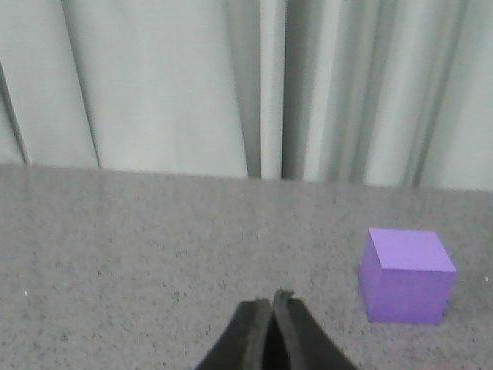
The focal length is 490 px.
Determine whether the purple cube at column 407, row 270 is narrower than 6 inches. yep
